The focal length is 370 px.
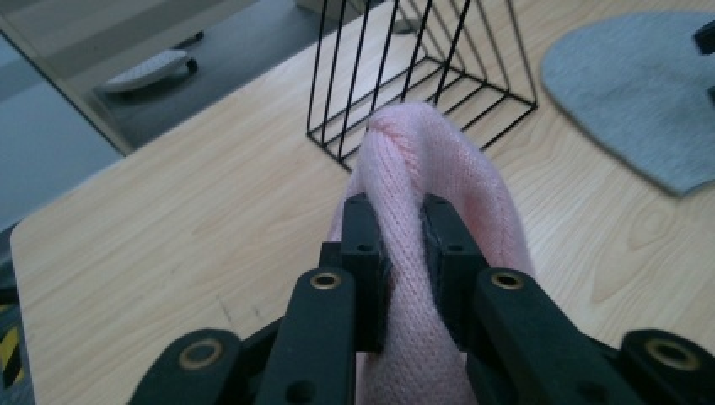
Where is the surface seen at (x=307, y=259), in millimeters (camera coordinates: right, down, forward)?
(-43, 48, 316)

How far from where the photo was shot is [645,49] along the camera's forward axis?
1.291 ft

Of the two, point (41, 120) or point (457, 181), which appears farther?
point (41, 120)

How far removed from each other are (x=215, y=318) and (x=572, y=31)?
0.496 metres

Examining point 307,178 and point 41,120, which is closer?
point 307,178

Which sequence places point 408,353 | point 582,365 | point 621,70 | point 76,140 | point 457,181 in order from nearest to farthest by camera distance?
point 582,365, point 408,353, point 457,181, point 621,70, point 76,140

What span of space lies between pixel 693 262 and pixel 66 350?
49.0 centimetres

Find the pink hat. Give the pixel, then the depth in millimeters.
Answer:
[439,169], 141 millimeters

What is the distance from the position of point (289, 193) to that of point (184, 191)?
123 mm

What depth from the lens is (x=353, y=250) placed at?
0.265 feet

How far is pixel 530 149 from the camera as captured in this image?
1.126 ft

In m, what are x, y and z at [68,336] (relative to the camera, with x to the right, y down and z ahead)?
(-0.249, 0.115, 0.312)

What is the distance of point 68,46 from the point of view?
1.085 metres

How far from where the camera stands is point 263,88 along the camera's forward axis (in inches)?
19.41

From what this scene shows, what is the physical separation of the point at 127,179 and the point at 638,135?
0.533 m

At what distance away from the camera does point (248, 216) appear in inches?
14.04

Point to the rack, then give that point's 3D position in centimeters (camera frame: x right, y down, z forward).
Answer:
[422,76], at (7.8, -15.2, 44.2)

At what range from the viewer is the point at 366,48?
0.506 metres

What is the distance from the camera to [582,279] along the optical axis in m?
0.262
